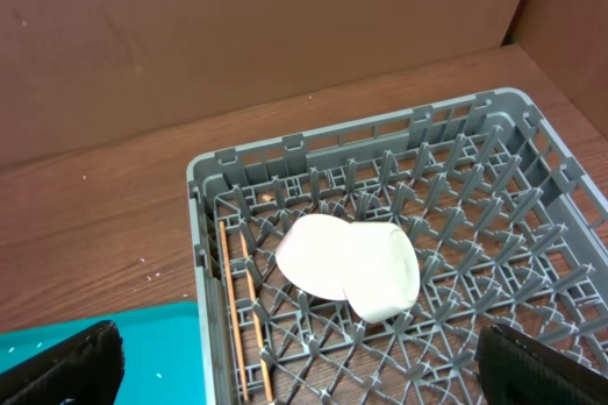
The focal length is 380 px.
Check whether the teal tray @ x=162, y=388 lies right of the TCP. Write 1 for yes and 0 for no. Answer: 0
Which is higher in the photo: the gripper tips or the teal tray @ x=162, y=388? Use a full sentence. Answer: The gripper tips are higher in the photo.
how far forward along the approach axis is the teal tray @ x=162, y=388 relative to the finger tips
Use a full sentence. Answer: The gripper's remaining advance to be level with the teal tray @ x=162, y=388 is 25.2cm.
